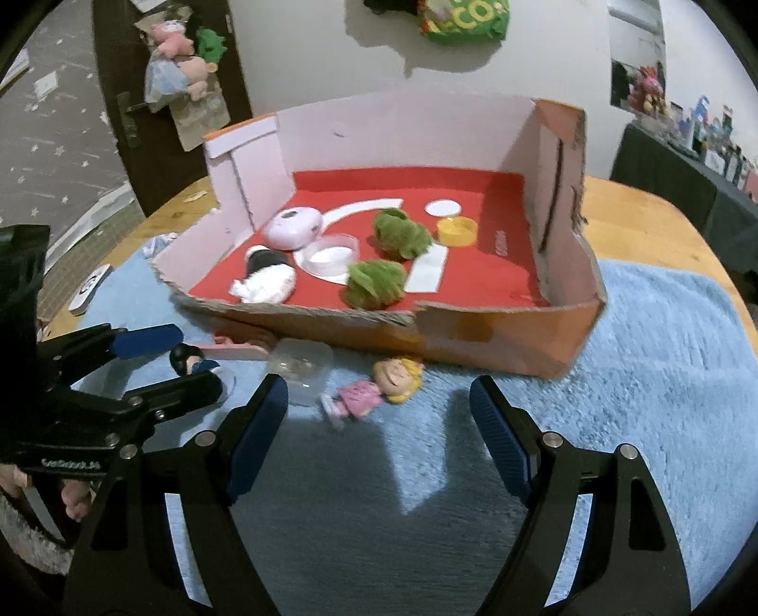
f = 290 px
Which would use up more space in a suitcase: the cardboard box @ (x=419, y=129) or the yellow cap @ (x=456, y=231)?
The cardboard box
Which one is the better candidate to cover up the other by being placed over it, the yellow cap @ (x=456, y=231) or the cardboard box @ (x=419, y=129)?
The cardboard box
